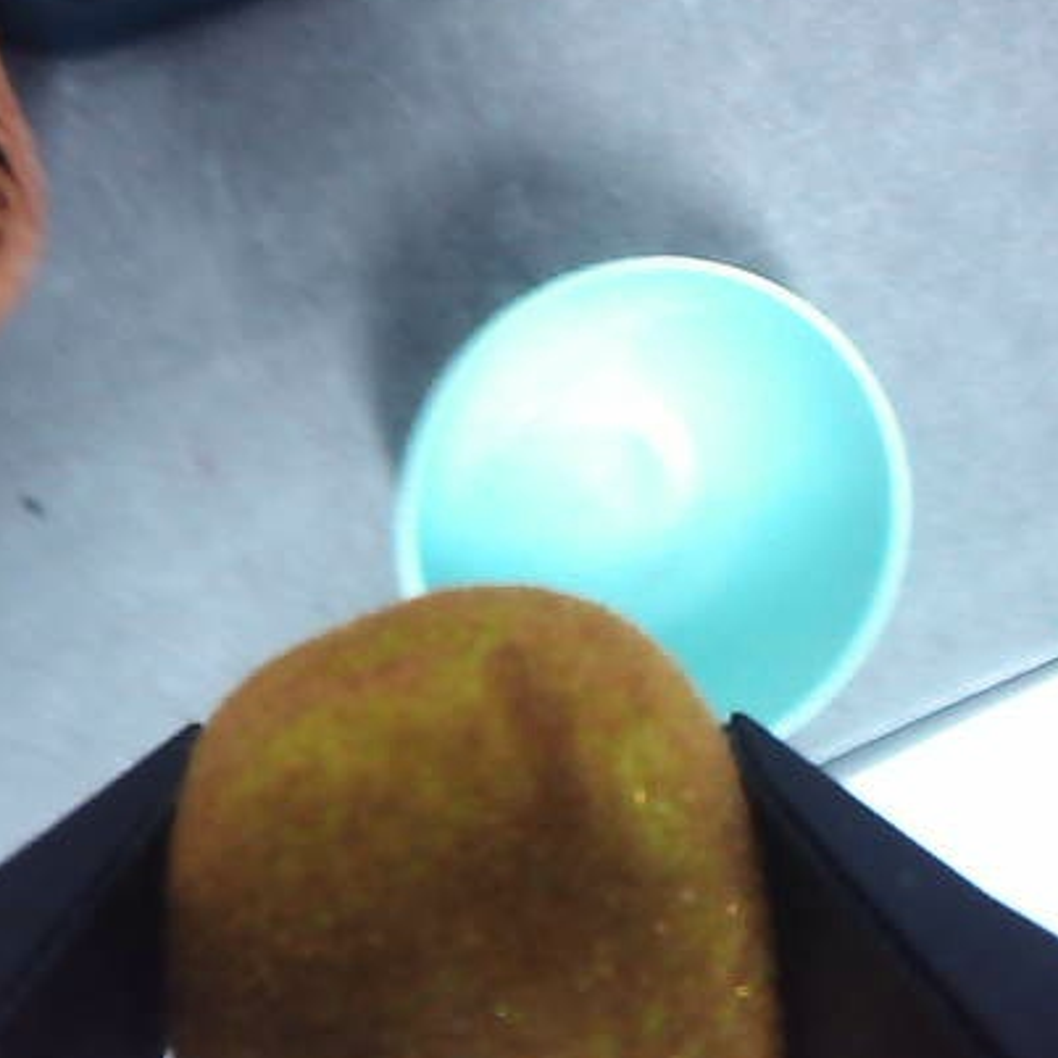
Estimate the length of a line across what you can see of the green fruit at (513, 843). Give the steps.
Physical size ~ 4.7 cm
Edge pixels: (172, 843), (754, 843)
Size in pixels = 754 - 172 = 582 px
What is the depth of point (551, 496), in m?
0.330
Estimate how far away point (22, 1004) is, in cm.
7.9
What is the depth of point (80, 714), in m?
0.313
